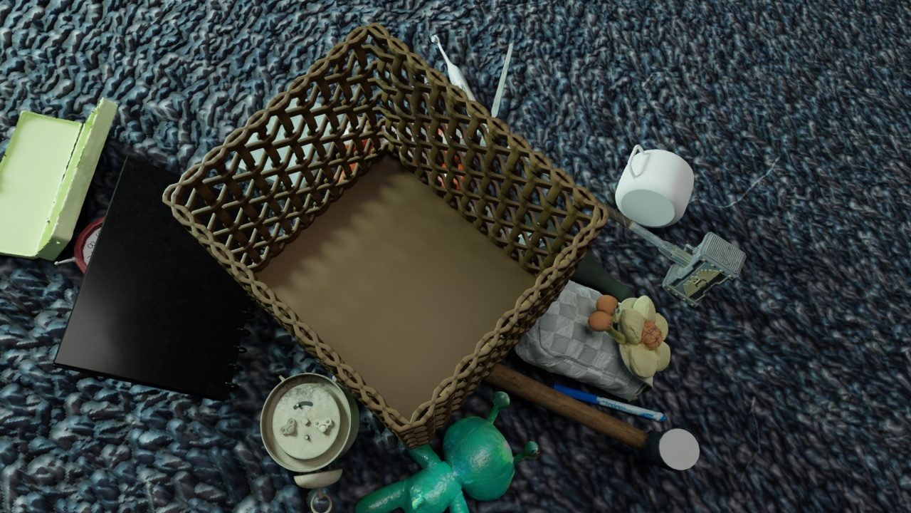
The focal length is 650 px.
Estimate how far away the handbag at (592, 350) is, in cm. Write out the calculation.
Edges: (544, 313), (641, 394)
True size across the view ≈ 14.3 cm
Size in the image = √((641 - 544)² + (394 - 313)²) = 126 px
Distance = focal length · true size / size in the image = 650 · 14.3 / 126 = 73.8 cm
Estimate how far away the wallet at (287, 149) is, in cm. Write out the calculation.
Edges: (271, 183), (344, 113)
True size across the view ≈ 12.5 cm
Size in the image = √((344 - 271)² + (183 - 113)²) = 101 px
Distance = focal length · true size / size in the image = 650 · 12.5 / 101 = 80.4 cm
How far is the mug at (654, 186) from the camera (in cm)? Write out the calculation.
Edges: (671, 152), (640, 224)
True size across the view ≈ 10.6 cm
Size in the image = √((671 - 640)² + (224 - 152)²) = 78 px
Distance = focal length · true size / size in the image = 650 · 10.6 / 78 = 88.3 cm
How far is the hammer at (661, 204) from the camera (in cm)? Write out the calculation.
Edges: (635, 145), (733, 278)
True size across the view ≈ 21.4 cm
Size in the image = √((733 - 635)² + (278 - 145)²) = 165 px
Distance = focal length · true size / size in the image = 650 · 21.4 / 165 = 84.3 cm
